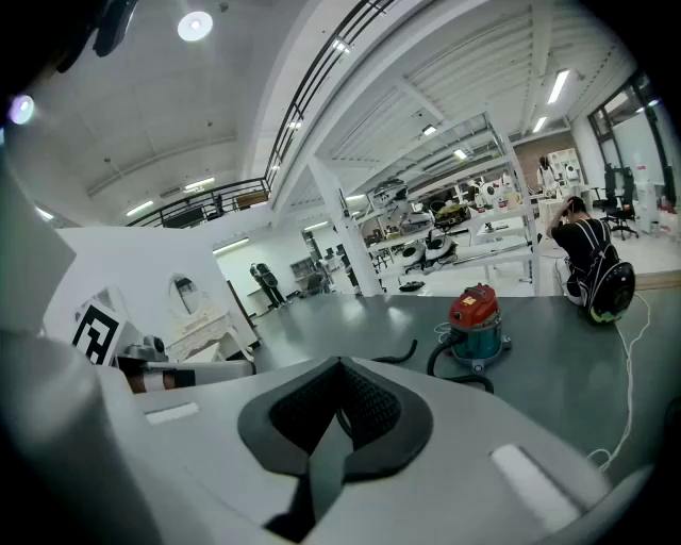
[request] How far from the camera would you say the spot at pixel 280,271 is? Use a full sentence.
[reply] From the viewpoint of this photo, the spot at pixel 280,271 is 5214 millimeters away.
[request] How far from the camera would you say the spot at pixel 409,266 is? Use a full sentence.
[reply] From the viewpoint of this photo, the spot at pixel 409,266 is 1905 millimeters away.
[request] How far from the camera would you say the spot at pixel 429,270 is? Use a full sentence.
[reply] From the viewpoint of this photo, the spot at pixel 429,270 is 1630 millimeters away.
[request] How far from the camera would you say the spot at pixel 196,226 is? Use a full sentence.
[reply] From the viewpoint of this photo, the spot at pixel 196,226 is 3067 millimeters away.
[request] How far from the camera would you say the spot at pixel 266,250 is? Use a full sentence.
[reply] From the viewpoint of this photo, the spot at pixel 266,250 is 5063 millimeters away.
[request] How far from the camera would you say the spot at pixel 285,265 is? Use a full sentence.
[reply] From the viewpoint of this photo, the spot at pixel 285,265 is 5378 millimeters away.
